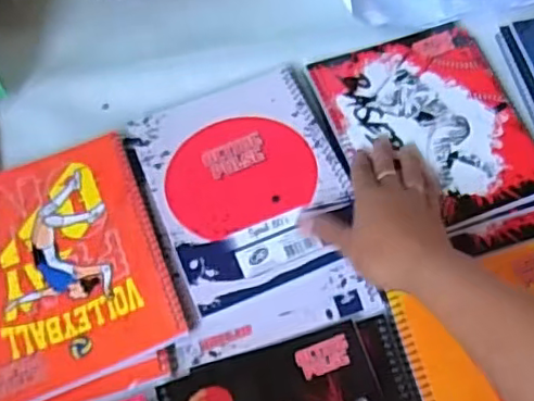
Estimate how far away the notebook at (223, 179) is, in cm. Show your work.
Endpoints: (205, 94), (284, 284)
True size ~ 16.6 cm
Apparent size = sqrt((284 - 205)**2 + (284 - 94)**2) = 206 px
Focal length ~ 650 px
Depth = focal length * true size / apparent size = 650 * 16.6 / 206 = 52.4 cm
